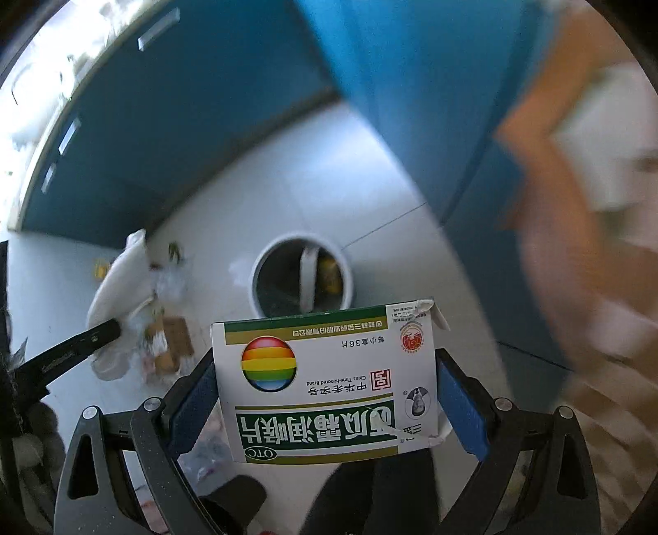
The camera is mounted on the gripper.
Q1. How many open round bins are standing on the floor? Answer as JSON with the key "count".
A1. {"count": 1}

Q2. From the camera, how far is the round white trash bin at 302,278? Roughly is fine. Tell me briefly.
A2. Somewhere near 24 inches.

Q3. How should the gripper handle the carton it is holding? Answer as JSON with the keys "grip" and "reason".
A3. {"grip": "hold it gently by its two ends", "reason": "it looks like thin cardboard with a torn end, so squeezing hard could crush it"}

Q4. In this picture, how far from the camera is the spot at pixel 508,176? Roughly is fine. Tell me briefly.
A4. The spot at pixel 508,176 sits about 9 inches away.

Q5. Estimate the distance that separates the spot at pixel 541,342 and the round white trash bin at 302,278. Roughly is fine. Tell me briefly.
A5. Approximately 20 inches.

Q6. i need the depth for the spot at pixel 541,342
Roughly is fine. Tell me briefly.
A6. Estimated at 12 inches.

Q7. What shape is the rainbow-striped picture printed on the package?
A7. A circle

